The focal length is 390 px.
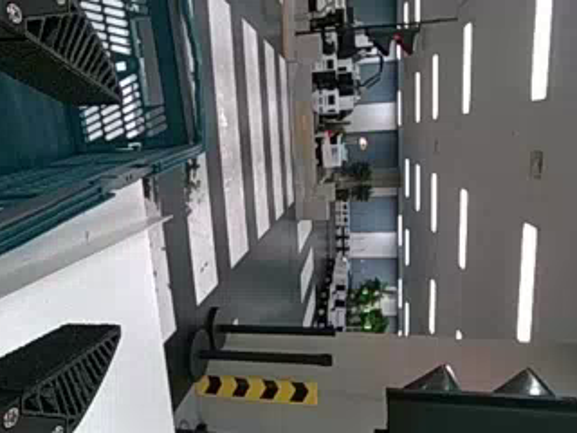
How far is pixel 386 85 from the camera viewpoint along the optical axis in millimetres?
11865

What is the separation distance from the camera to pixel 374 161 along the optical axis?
1213.0 centimetres

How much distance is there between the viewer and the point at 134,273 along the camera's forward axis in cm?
56.0

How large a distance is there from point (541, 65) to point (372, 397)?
317.2cm

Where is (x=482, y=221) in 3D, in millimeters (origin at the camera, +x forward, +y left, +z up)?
(5288, -2548, -59)

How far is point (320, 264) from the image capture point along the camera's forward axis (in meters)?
10.227

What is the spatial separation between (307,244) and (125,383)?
7.507 meters

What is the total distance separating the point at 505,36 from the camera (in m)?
4.360

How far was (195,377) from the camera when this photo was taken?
8.037 feet

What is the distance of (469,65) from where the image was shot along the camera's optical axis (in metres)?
5.632

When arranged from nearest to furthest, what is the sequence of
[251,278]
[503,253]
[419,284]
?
[251,278] < [503,253] < [419,284]

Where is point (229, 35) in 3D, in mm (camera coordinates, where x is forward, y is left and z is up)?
(3345, 510, 1572)

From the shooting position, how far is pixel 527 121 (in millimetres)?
3867

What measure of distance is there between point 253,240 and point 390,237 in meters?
8.925

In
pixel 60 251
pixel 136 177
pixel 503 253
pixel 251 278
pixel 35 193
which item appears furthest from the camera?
pixel 503 253

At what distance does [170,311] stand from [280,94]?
4040 millimetres

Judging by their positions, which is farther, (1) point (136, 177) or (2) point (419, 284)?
(2) point (419, 284)

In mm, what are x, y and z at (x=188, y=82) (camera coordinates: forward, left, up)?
(404, 105, 141)

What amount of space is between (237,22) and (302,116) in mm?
3399

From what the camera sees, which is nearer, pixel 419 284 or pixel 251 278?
pixel 251 278

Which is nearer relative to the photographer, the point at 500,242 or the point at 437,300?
the point at 500,242

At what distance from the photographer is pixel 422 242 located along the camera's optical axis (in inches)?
375.68

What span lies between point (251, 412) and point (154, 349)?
218.1cm
